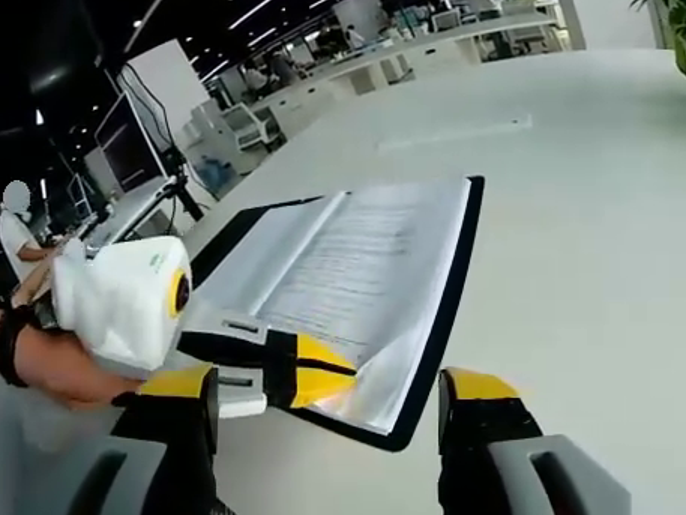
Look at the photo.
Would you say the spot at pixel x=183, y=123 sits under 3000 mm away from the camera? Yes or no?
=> No
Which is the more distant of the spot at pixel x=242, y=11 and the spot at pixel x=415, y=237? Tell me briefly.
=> The spot at pixel x=242, y=11.
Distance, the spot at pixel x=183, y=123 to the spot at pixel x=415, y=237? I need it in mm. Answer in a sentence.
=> That's roughly 4587 mm.
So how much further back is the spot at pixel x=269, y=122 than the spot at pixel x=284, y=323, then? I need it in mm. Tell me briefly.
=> About 2882 mm further away.
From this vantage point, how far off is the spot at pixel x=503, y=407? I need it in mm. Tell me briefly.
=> Maybe 76 mm.
